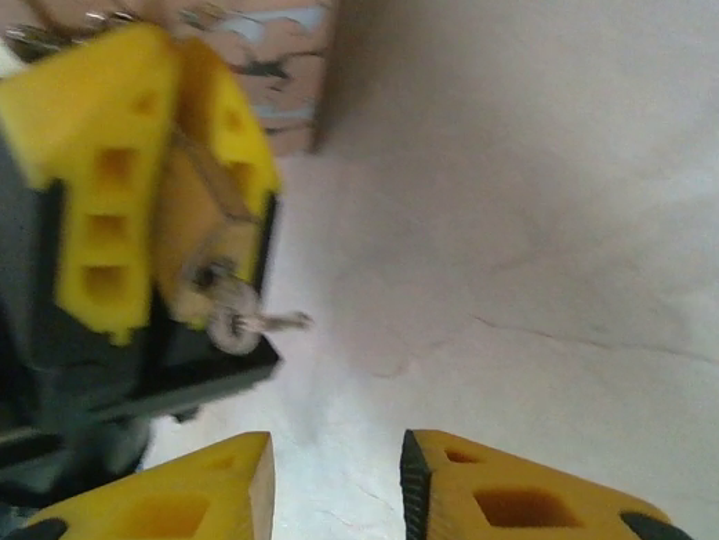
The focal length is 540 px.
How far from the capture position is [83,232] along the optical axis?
0.099 meters

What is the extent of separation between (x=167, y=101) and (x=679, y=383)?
0.120 metres

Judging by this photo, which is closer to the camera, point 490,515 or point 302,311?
point 490,515

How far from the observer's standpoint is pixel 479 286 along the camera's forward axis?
6.52 inches

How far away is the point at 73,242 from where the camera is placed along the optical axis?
3.85 inches

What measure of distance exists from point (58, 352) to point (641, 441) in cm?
12.6

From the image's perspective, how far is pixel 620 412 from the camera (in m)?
0.129

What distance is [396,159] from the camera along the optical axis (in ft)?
0.648

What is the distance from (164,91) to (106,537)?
7.8 centimetres

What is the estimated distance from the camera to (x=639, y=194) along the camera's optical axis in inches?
4.79

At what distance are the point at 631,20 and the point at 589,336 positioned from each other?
73mm

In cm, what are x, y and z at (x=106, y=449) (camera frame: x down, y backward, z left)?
(4.8, -14.2, 6.8)

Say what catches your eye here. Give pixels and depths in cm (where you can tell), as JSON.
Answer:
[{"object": "brass padlock", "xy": [215, 192], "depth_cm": 10.1}, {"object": "small key", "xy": [247, 323]}]

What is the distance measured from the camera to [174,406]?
0.140 m

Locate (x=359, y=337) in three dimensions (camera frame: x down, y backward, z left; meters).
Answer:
(0.028, -0.227, 0.000)

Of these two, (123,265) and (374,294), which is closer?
(123,265)

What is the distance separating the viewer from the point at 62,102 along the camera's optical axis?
97 mm

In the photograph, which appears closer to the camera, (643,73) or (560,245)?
(643,73)
